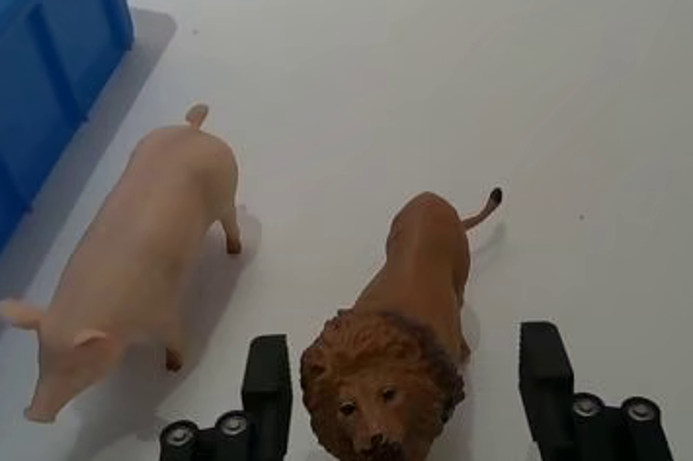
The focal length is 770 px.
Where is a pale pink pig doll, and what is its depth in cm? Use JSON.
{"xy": [120, 286], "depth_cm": 19.5}
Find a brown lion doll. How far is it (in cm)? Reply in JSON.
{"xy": [379, 374], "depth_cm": 16.5}
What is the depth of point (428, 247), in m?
0.196
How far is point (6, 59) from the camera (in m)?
0.242
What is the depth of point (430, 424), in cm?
16.5
